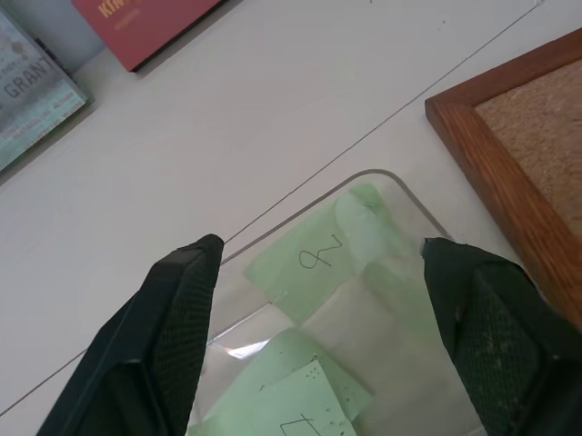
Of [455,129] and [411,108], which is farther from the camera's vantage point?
[411,108]

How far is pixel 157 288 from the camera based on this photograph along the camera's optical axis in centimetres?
6.9

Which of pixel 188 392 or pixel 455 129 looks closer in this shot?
pixel 188 392

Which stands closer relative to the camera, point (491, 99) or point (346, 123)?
point (491, 99)

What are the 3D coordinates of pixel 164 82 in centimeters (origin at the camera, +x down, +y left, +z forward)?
(-13.6, 12.8, 35.5)

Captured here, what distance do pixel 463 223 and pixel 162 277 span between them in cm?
14.7

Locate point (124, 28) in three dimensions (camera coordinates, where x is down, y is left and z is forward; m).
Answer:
(-0.206, 0.183, 0.383)

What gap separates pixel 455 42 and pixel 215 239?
211 millimetres

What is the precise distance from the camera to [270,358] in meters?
0.17

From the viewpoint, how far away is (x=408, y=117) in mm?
213

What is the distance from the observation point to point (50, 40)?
0.46 metres

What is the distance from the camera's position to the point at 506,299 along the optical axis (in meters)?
0.06

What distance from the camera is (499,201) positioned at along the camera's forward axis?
165mm

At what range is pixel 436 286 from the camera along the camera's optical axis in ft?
0.30

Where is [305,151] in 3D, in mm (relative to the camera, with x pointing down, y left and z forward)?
(-44, -8, 234)

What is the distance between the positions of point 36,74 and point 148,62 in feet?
0.42

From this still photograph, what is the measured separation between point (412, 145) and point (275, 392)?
0.15 meters

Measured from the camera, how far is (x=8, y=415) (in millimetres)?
229

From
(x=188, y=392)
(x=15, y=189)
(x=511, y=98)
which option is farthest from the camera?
(x=15, y=189)

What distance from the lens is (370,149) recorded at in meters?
0.21

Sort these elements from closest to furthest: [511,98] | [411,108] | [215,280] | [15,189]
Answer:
[215,280]
[511,98]
[411,108]
[15,189]

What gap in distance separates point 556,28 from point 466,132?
0.283 feet

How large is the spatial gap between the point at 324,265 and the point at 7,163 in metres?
0.41
